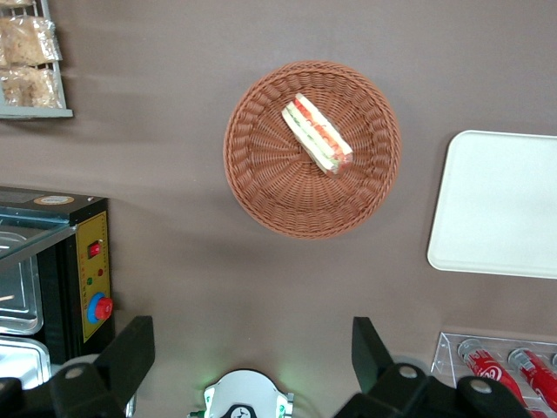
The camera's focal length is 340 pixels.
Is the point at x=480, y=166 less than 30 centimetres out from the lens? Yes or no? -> no
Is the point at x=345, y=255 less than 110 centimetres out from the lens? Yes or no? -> yes
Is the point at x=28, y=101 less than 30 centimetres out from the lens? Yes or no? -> no
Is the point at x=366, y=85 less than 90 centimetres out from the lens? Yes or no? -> yes
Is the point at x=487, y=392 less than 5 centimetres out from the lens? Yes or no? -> no
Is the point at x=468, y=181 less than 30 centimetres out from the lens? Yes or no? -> no
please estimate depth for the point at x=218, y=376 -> 75.6 centimetres
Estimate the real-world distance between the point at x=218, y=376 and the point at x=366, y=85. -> 67.0 centimetres
